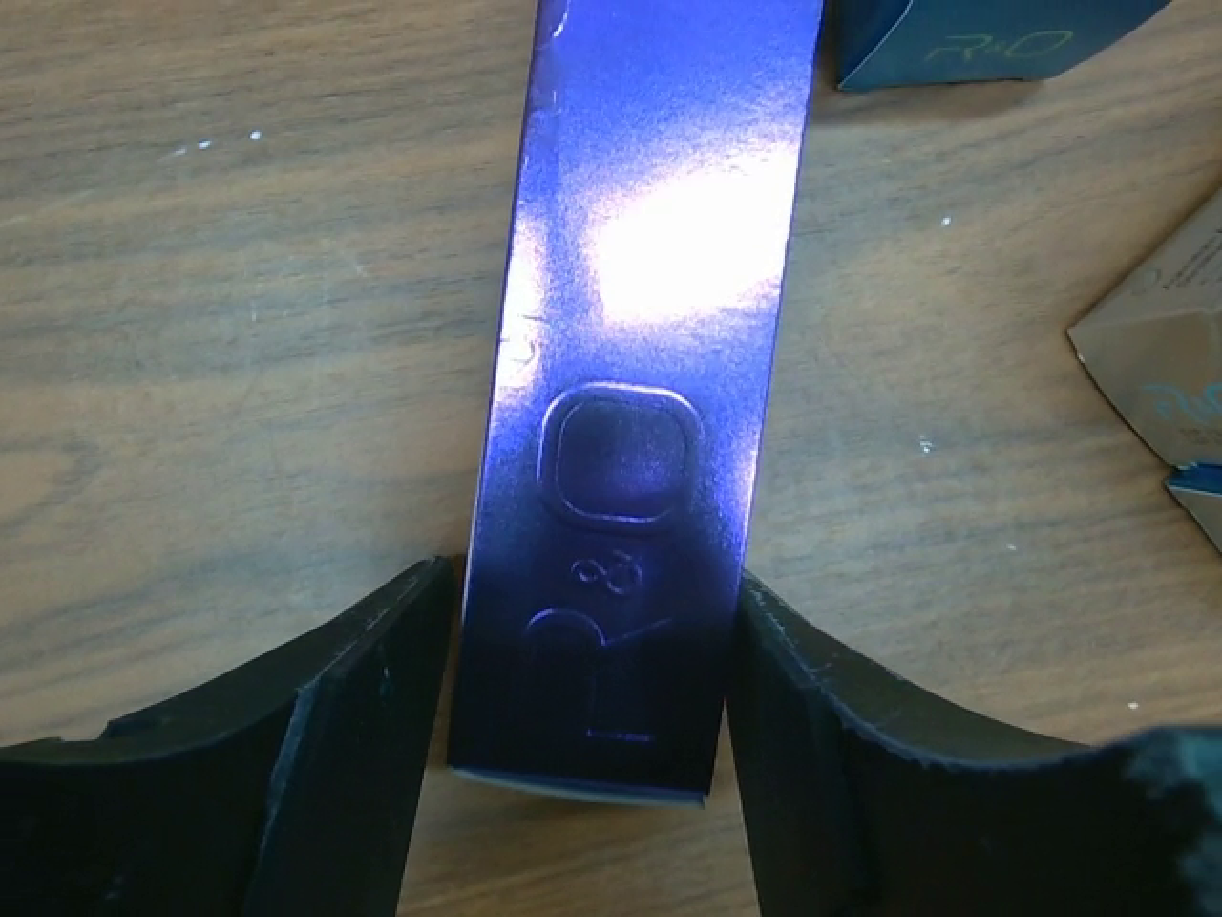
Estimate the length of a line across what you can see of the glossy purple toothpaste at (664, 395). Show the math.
Actual size: about 4.0 cm
Opposite edges: (492, 373), (767, 409)
Size in pixels = sqrt((767 - 492)^2 + (409 - 373)^2) = 277 px
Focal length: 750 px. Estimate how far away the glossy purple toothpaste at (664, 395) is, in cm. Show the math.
Depth = focal length * actual size / size in pixels = 750 * 4.0 / 277 = 10.8 cm
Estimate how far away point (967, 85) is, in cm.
15.3
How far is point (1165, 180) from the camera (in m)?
0.158
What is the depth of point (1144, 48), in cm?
15.6
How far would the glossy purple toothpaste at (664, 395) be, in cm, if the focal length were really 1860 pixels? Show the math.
Depth = focal length * actual size / size in pixels = 1860 * 4.0 / 277 = 26.9 cm
